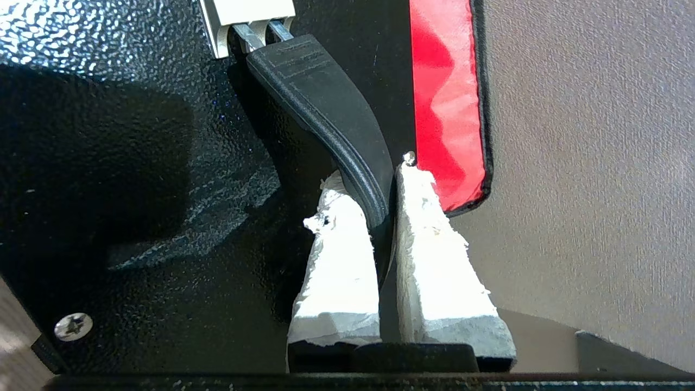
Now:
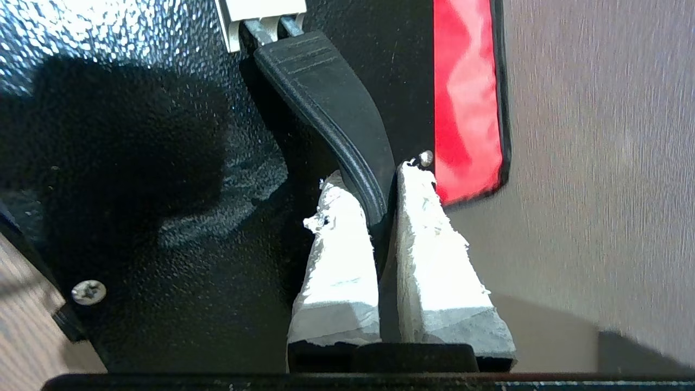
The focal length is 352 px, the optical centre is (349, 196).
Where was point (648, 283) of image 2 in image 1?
[615, 290]
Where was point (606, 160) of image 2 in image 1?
[572, 185]
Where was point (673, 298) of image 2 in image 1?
[637, 302]
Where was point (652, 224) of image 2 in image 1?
[615, 240]
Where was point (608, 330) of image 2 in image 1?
[584, 333]
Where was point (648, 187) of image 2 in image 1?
[609, 209]
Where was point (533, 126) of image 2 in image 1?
[506, 155]
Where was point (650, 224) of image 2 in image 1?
[613, 239]
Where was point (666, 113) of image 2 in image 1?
[619, 147]
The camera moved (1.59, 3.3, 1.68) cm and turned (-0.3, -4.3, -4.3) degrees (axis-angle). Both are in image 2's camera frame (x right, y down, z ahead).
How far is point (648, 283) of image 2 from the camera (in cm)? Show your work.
In image 1: (615, 290)
Lens distortion: small
Without the rotation = (615, 290) rotated by (0.3, 4.3, 4.3) degrees = (650, 316)
Disparity in y = 316 - 283 = 33 px
Pixels from centre = 316 - 196 = 120 px
Depth = (focal length * move down - pixels from centre * move ahead) / disparity = (352 * 3.3 - 120 * 1.68) / 33 = (1161.6 - 201.6) / 33 = 960 / 33 = 29.1 cm
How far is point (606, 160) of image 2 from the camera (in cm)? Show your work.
In image 1: (572, 185)
Lens distortion: small
Without the rotation = (572, 185) rotated by (0.3, 4.3, 4.3) degrees = (611, 201)
Disparity in y = 201 - 160 = 41 px
Pixels from centre = 201 - 196 = 5 px
Depth = (focal length * move down - pixels from centre * move ahead) / disparity = (352 * 3.3 - 5 * 1.68) / 41 = (1161.6 - 8.4) / 41 = 1153.2 / 41 = 28.1 cm
